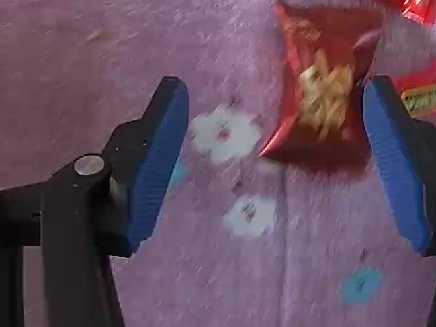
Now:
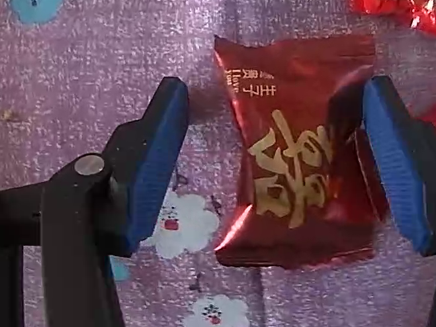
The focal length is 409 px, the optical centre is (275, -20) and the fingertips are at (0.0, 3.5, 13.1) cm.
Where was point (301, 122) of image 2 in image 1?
[335, 60]
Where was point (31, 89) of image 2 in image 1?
[117, 16]
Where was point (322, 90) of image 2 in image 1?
[348, 42]
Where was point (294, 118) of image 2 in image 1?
[331, 57]
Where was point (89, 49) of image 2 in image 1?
out of view
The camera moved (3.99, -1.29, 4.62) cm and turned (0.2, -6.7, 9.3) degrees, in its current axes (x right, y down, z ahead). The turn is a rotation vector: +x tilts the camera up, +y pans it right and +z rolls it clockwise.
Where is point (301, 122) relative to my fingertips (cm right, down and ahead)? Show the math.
Match in image 1: (335, 60)
Lens distortion: small
With the camera's turn undone = (335, 60) rotated by (-0.2, 6.7, -9.3) degrees = (398, 49)
Parallax in x = 398 - 301 = 97 px
Pixels from centre = 398 - 275 = 123 px
Depth = (focal length * move right - pixels from centre * move ahead) / parallax = (409 * 3.99 - 123 * 4.62) / 97 = (1631.91 - 568.26) / 97 = 1063.65 / 97 = 11.0 cm
Right of the camera ≈ 0.7 cm
Down from the camera ≈ 4.0 cm
Offset = (right, down, depth) - fingertips = (0.7, 4.0, 11.0) - (0.0, 3.5, 13.1) = (0.7, 0.5, -2.1) cm
Between the fingers? yes
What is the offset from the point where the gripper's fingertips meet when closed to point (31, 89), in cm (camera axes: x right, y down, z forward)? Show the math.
Match in image 1: (117, 16)
Lens distortion: too large to triangulate
Estimated depth ≈ 11.5 cm
Right of the camera ≈ -8.1 cm
Down from the camera ≈ 3.6 cm
Offset = (right, down, depth) - fingertips = (-8.1, 3.6, 11.5) - (0.0, 3.5, 13.1) = (-8.1, 0.1, -1.6) cm
Between the fingers? no
